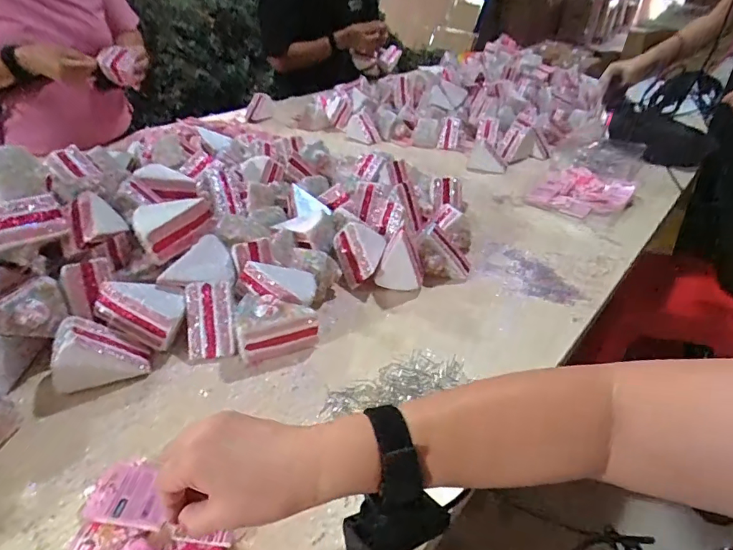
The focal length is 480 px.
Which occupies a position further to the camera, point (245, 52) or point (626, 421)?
point (245, 52)

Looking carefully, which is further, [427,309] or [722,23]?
[722,23]

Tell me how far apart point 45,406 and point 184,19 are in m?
2.519

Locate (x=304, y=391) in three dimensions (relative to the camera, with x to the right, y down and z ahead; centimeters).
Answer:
(-6.5, 12.1, 49.8)

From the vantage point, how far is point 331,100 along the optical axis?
136.1 cm

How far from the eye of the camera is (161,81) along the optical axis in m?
2.474

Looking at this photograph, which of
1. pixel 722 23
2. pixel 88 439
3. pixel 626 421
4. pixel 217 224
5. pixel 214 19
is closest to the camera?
pixel 626 421

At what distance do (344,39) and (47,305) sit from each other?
1.424m

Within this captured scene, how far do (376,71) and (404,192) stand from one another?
1179 mm

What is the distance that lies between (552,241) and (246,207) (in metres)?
0.499

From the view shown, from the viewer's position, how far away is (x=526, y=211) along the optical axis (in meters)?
0.906

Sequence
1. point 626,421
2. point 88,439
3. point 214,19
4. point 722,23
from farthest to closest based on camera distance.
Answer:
1. point 214,19
2. point 722,23
3. point 88,439
4. point 626,421

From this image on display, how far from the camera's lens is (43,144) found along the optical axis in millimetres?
1039

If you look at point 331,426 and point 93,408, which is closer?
point 331,426

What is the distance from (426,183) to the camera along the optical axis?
852 millimetres

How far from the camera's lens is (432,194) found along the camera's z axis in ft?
2.593

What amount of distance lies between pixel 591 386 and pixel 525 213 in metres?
0.629

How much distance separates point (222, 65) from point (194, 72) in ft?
0.518

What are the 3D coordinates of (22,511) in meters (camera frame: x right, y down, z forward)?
(-0.271, 0.186, 0.378)

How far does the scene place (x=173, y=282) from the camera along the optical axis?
1.789ft

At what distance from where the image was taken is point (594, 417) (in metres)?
0.301

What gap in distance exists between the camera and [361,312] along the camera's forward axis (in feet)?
2.009

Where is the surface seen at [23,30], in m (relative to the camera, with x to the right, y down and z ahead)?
(-0.662, -0.473, 0.925)
